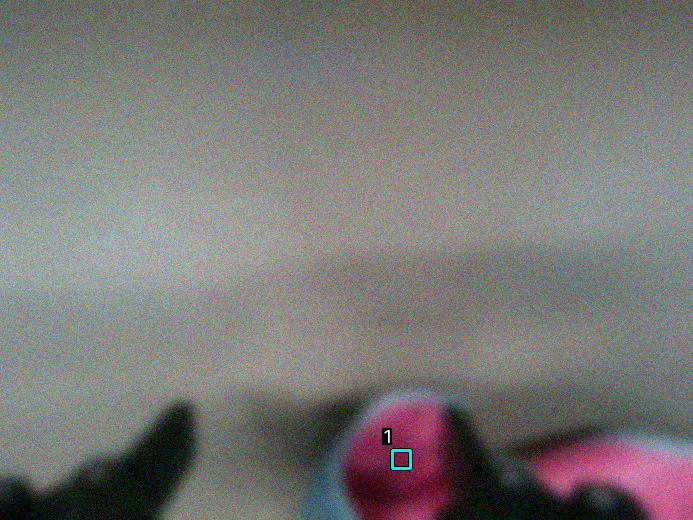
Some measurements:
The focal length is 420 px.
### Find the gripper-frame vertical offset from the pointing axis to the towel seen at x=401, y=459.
down by 0.8 inches

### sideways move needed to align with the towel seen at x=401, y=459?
right by 1.2 inches

